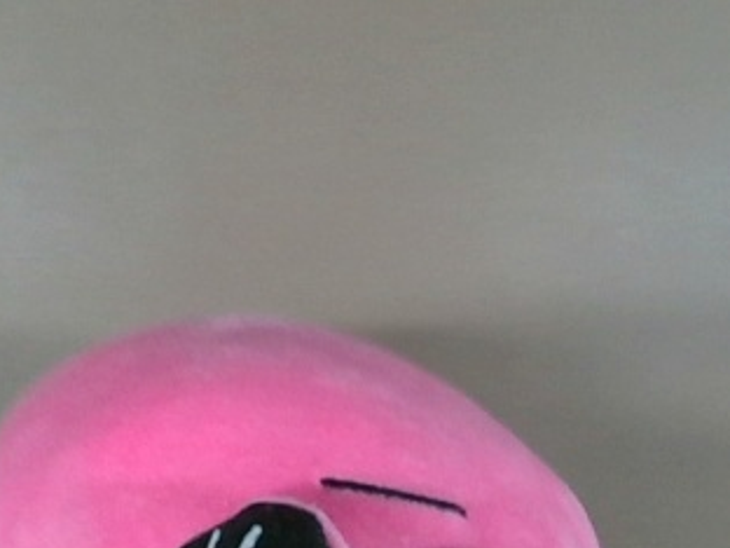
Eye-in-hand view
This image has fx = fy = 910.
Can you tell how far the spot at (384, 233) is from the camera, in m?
The spot at (384, 233) sits about 0.459 metres away.
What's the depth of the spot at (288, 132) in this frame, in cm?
45.1 centimetres from the camera.
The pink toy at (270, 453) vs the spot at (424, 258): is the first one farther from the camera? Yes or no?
no
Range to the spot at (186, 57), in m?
About 0.442 metres from the camera.
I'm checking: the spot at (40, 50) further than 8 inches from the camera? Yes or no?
yes
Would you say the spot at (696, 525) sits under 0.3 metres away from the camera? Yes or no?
no
